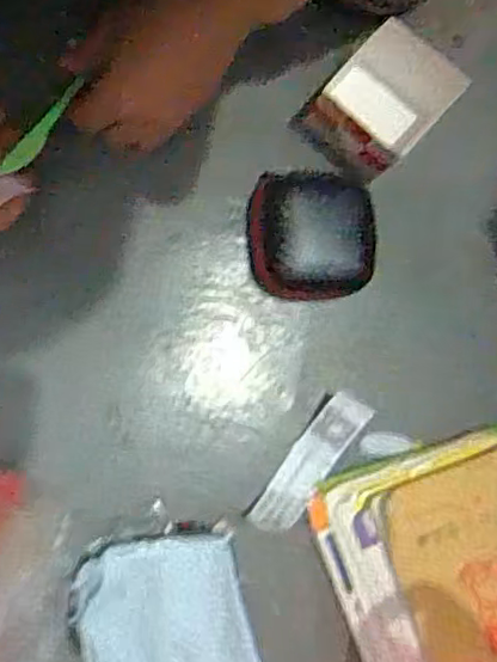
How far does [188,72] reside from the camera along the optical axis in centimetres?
38.4

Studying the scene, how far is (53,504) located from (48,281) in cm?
13.1

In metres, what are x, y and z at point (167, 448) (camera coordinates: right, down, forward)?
(-0.050, 0.070, 0.432)

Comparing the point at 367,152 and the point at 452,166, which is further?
the point at 452,166

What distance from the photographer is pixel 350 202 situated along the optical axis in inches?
17.33

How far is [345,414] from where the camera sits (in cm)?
43.5

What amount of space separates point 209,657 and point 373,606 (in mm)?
98

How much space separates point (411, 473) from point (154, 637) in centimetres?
17.1

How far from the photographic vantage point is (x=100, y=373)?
0.428 meters

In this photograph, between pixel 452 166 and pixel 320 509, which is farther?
pixel 452 166

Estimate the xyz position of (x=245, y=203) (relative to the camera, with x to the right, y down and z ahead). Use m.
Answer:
(-0.003, -0.082, 0.448)

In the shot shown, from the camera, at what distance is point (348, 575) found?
1.425ft

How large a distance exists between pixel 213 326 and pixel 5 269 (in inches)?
5.28

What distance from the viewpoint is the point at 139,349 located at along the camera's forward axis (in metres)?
0.436

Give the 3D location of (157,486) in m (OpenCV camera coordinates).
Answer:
(-0.056, 0.091, 0.426)

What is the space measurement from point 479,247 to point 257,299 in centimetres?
15.9

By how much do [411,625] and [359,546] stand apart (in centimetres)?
4.9

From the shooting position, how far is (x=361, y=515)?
43.3cm

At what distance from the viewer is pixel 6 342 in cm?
41.5

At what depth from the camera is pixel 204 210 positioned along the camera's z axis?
0.446m

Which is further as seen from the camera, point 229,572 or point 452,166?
point 452,166
